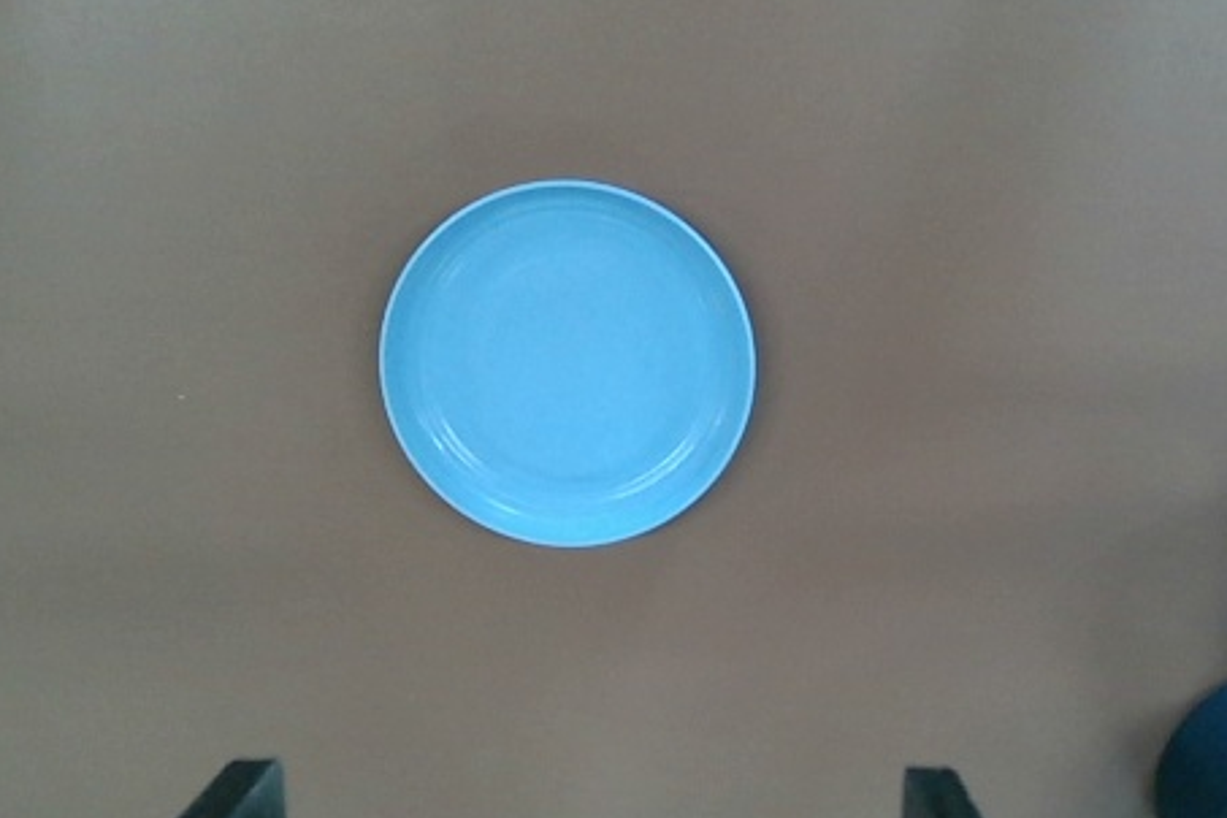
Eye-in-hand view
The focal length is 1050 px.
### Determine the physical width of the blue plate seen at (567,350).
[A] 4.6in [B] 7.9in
[B] 7.9in

